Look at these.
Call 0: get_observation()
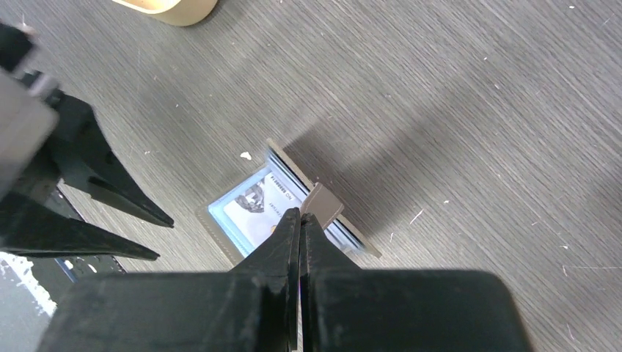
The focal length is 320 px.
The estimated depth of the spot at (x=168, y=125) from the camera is 11.8 inches.
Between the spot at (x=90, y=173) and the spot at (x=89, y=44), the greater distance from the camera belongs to the spot at (x=89, y=44).
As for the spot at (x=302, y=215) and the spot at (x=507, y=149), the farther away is the spot at (x=507, y=149).
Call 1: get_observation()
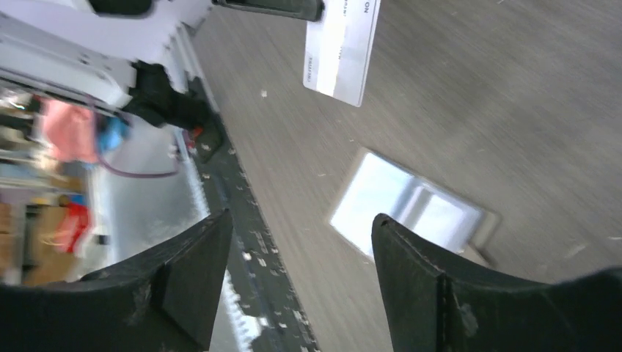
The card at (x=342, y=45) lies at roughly 8.2 inches from the camera.
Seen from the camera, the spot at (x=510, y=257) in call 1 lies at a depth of 10.3 inches.
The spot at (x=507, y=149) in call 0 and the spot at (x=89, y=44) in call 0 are 15.2 inches apart.
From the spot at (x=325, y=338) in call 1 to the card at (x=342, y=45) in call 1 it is 12.3 inches.
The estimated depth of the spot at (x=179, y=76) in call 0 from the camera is 11.4 inches.
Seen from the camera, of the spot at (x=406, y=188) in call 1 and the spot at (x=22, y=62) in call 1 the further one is the spot at (x=22, y=62) in call 1.
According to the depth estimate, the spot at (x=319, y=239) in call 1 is 15.5 inches from the camera.
